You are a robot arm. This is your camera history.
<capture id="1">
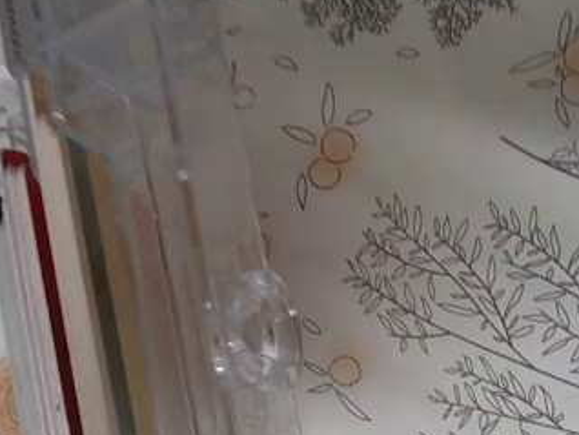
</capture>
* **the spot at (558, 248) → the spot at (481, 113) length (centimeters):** 3.7
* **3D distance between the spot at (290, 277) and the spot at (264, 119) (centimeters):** 4.4
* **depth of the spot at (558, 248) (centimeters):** 16.8
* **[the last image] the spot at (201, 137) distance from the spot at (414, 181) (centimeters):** 5.7
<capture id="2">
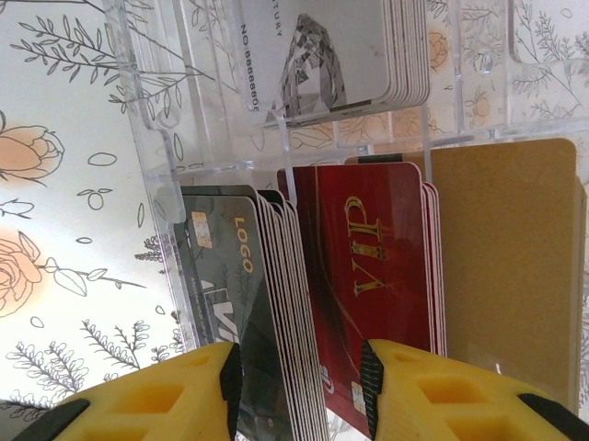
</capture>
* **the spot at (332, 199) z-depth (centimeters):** 10.0
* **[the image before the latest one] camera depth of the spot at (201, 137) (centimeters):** 19.1
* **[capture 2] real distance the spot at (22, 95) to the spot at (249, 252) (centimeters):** 8.4
